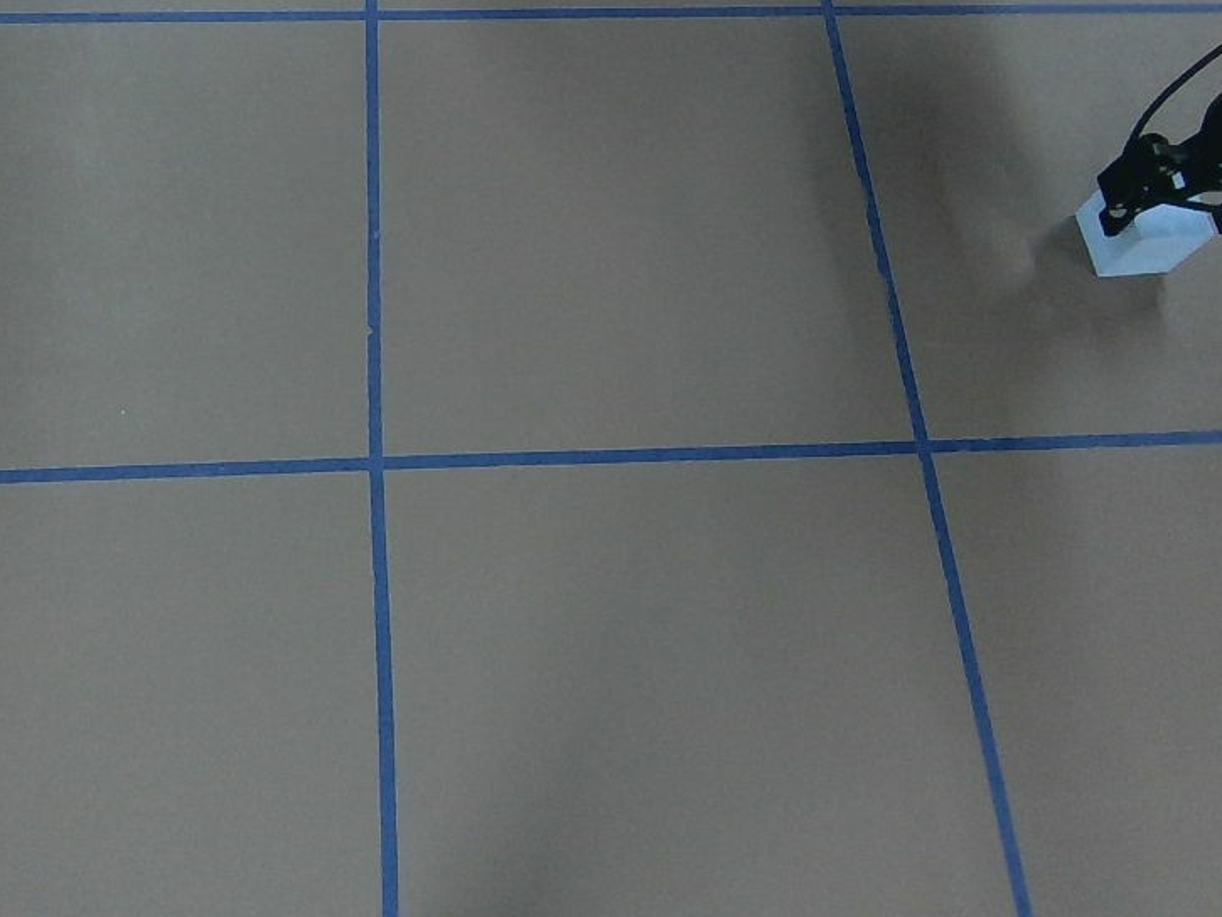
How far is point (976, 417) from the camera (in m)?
0.876
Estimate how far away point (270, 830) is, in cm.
73.3
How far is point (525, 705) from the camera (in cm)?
77.4
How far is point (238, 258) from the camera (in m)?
0.897
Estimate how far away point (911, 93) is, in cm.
99.4
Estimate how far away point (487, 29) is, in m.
1.000
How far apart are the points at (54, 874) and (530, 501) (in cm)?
38.4
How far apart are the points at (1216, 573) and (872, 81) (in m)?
0.460
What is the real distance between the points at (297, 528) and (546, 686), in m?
0.201
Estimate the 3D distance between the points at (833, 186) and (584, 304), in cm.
24.0
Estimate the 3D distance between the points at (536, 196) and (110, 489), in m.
0.394
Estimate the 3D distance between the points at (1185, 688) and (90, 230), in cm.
85.1
